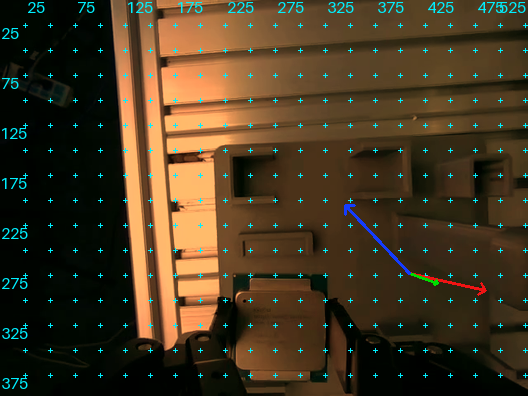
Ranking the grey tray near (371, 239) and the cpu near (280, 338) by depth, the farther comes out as the grey tray.
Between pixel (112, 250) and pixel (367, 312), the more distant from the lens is pixel (112, 250).
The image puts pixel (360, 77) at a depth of 26 cm.
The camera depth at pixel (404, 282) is 26 cm.
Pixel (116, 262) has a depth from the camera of 111 cm.
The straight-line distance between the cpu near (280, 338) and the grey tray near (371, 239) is 14 cm.
